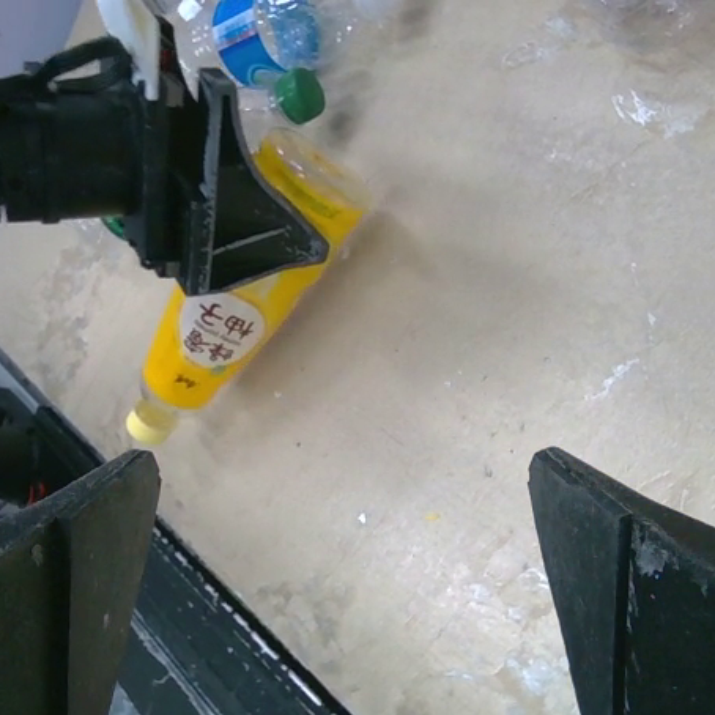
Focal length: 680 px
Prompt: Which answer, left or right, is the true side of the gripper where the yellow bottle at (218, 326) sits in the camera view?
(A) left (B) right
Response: A

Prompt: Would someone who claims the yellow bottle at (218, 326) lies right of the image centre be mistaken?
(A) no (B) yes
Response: B

